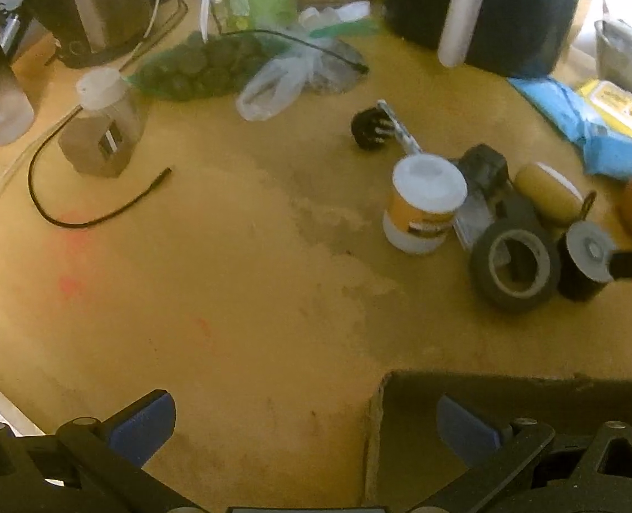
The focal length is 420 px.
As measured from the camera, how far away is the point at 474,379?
19.7 centimetres

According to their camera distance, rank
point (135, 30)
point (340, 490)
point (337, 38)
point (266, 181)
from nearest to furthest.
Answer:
point (340, 490)
point (266, 181)
point (337, 38)
point (135, 30)

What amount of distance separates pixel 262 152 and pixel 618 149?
392 mm

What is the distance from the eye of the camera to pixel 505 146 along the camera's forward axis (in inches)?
15.62

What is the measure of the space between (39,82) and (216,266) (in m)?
0.460

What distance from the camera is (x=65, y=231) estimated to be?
32.8cm

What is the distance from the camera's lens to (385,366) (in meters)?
0.273

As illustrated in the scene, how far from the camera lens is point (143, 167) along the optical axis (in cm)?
36.7

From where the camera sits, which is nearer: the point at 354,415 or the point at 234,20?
the point at 354,415

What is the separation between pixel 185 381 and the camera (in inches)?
10.38

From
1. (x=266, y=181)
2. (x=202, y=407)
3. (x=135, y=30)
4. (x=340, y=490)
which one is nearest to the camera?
(x=340, y=490)

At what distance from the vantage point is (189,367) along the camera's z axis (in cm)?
26.9

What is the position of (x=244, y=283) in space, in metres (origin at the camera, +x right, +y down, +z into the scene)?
(-0.053, 0.020, 0.304)

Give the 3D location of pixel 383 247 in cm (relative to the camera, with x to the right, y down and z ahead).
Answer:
(5.3, -0.8, 32.3)

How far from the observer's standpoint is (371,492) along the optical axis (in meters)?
0.167

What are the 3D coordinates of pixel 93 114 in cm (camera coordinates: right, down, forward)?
(-20.5, -13.8, 33.1)

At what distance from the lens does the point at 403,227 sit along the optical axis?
0.978 feet

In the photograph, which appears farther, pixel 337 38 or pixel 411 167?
pixel 337 38

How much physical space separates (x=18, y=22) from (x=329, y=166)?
0.610m

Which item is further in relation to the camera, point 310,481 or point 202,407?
point 202,407

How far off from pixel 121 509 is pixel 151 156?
0.373 metres

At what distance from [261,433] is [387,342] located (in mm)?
106

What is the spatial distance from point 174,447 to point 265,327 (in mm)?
105
